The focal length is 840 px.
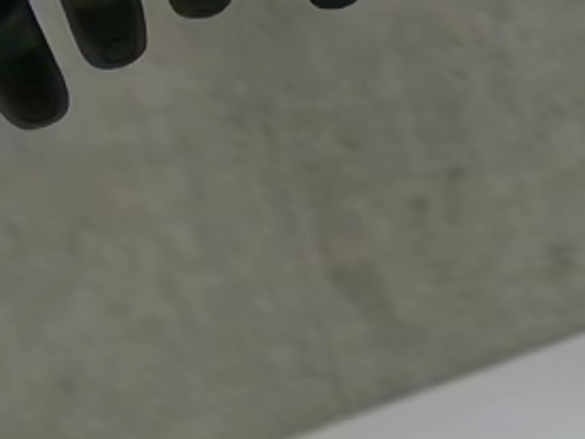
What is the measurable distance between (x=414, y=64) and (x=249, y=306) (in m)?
0.23

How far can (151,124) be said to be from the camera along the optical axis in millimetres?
644

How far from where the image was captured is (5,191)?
0.62 metres

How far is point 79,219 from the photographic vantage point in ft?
2.08

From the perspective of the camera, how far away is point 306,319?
66.7 cm

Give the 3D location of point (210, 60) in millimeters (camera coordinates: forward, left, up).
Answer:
(652, 60, 117)

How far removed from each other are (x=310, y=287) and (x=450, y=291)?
0.395ft

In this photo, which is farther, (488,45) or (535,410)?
(488,45)

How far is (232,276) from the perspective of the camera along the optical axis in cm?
65.6

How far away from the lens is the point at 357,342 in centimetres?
67.5

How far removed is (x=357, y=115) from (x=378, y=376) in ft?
0.70

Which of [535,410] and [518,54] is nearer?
[535,410]

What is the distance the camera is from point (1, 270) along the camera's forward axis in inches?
24.53

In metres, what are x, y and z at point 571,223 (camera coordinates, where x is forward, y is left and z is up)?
(0.711, -0.243, -0.003)

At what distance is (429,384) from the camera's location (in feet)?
2.25

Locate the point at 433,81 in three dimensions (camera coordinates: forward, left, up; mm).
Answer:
(686, -115, 111)

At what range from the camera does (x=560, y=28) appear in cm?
70.7

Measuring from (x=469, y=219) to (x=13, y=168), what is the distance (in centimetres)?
35.5

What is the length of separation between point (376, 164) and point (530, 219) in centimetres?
14.5

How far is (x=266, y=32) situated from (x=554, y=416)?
1.171 feet
